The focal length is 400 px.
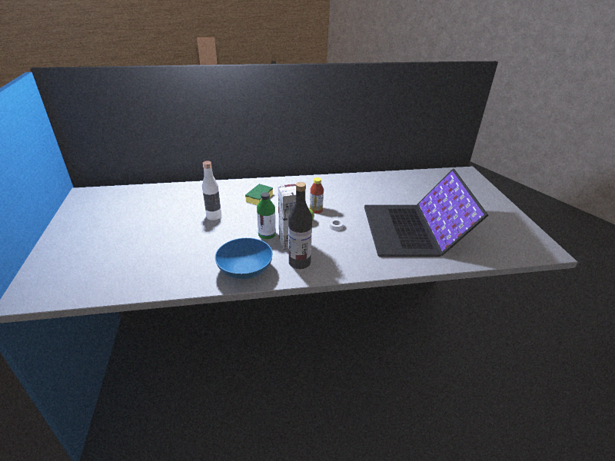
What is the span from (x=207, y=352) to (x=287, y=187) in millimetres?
1152

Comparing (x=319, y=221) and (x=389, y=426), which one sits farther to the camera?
(x=389, y=426)

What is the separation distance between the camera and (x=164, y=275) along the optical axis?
4.243 feet

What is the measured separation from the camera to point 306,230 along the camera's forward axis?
124.7 cm

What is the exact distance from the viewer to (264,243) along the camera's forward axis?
4.424 feet

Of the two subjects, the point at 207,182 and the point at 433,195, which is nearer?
the point at 207,182

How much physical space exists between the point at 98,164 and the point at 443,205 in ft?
4.806

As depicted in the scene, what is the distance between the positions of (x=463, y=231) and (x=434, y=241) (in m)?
0.124

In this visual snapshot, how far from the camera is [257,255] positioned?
4.475ft

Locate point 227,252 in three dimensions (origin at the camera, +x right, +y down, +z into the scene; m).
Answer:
(-0.271, 0.074, 1.347)

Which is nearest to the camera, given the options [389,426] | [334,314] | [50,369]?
[50,369]

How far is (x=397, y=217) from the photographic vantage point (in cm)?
157.8

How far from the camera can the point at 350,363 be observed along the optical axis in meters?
2.026

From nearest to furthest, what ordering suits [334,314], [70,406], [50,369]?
[50,369] → [70,406] → [334,314]

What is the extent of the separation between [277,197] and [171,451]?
1.144 m

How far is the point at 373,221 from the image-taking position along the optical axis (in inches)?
61.18

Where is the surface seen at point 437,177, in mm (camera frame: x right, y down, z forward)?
(613, -249, 1892)

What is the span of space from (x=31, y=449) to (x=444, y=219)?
1907mm

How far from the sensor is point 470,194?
1414mm

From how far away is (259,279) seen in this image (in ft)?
4.227

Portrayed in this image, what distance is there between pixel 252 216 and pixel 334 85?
0.666 meters

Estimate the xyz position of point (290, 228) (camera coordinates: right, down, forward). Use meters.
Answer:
(-0.052, -0.006, 1.254)

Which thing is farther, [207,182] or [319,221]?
[319,221]
